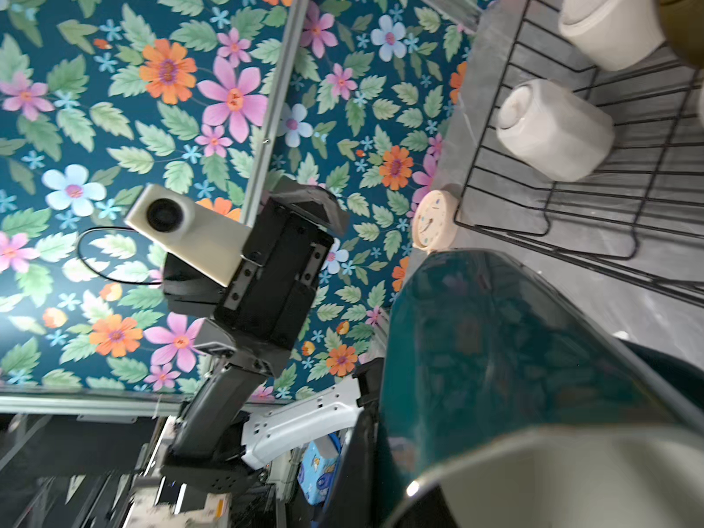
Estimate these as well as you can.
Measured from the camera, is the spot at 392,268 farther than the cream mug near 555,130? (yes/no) Yes.
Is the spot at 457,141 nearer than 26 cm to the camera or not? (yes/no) No.
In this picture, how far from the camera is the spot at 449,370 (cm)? Around 6.7 cm.
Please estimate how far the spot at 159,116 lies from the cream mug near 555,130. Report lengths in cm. Close to 68.9 cm.
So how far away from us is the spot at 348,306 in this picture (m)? Somewhere near 0.815 m.
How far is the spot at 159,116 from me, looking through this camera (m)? 0.618 m or so.
